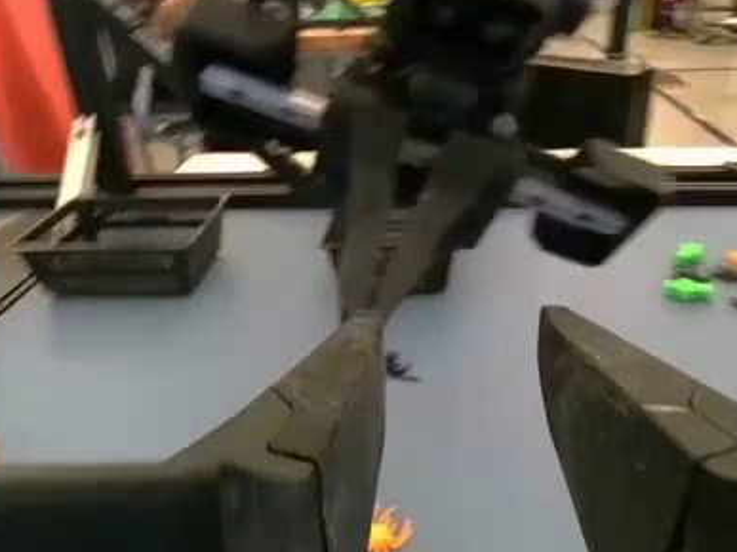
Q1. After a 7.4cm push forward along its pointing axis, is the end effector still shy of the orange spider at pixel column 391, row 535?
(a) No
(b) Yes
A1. (b) Yes

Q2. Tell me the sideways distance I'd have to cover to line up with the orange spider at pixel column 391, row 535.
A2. 1.5cm left

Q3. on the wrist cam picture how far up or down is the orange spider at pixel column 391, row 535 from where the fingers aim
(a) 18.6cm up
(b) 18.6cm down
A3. (b) 18.6cm down

